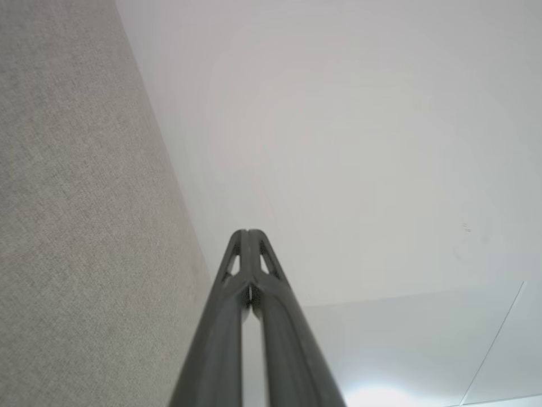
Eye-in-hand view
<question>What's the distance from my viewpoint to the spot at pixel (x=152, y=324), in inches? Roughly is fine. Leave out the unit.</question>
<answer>11</answer>
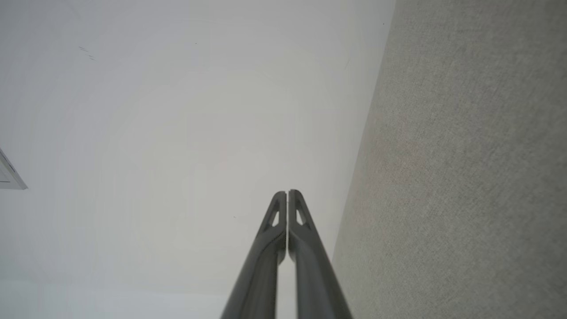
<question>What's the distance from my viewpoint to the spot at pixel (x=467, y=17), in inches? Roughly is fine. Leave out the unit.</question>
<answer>7</answer>
